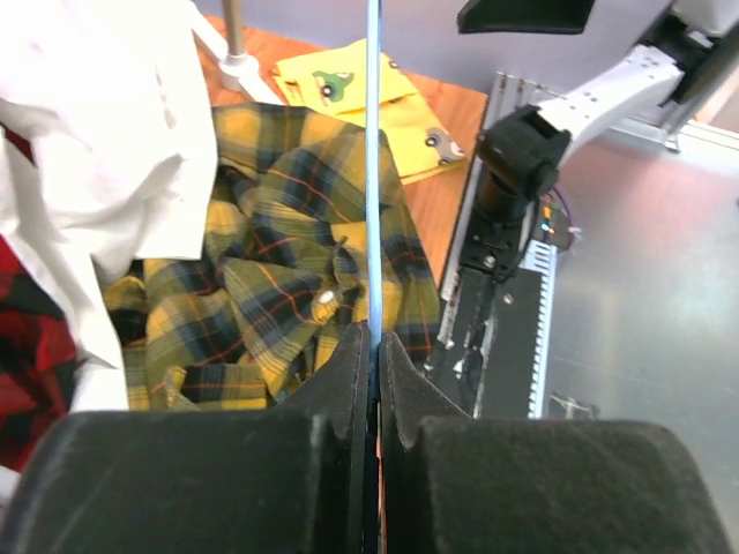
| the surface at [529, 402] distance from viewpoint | 466 millimetres |
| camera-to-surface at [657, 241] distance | 610 millimetres |
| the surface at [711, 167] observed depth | 707 millimetres |
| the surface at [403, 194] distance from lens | 525 millimetres |
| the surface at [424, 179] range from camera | 614 millimetres |
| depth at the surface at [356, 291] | 432 millimetres |
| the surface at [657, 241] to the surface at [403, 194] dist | 366 millimetres |
